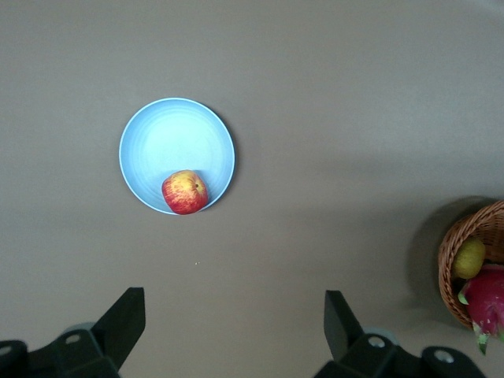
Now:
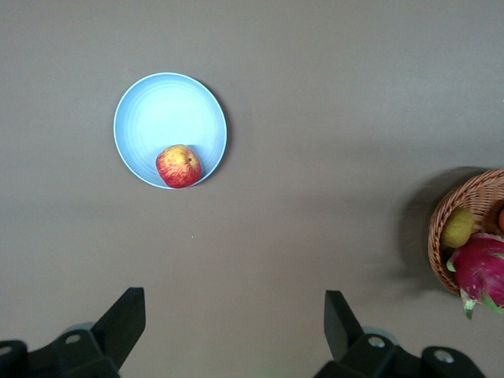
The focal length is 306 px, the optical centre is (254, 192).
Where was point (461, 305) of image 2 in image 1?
[474, 340]
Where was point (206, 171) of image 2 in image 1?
[213, 197]
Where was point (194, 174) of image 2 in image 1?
[200, 200]
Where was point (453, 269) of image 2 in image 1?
[466, 302]
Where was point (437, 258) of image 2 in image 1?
[448, 290]
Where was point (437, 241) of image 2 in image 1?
[448, 272]
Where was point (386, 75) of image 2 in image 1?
[394, 105]
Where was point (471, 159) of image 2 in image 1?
[479, 188]
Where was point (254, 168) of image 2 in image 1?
[261, 194]
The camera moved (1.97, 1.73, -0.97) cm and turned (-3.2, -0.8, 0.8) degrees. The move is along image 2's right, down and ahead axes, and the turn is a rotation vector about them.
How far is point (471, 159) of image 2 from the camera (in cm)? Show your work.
Same point in image 1: (479, 188)
Lens distortion: small
With the camera's turn undone = (479, 188) rotated by (3.2, 0.8, -0.8) degrees = (486, 168)
Shift in x = 486 − 471 = 15 px
Pixels from centre = 486 − 254 = 232 px
Depth = (focal length × move right − pixels from centre × move ahead) / shift = (306 × 1.97 − 232 × (-0.97)) / 15 = (602.82 − (-225.04)) / 15 = 827.86 / 15 = 55.2 cm
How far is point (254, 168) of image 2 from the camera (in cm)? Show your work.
Same point in image 1: (261, 194)
Lens distortion: small
With the camera's turn undone = (261, 194) rotated by (3.2, 0.8, -0.8) degrees = (265, 177)
Shift in x = 265 − 254 = 11 px
Pixels from centre = 265 − 254 = 11 px
Depth = (focal length × move right − pixels from centre × move ahead) / shift = (306 × 1.97 − 11 × (-0.97)) / 11 = (602.82 − (-10.67)) / 11 = 613.49 / 11 = 55.8 cm
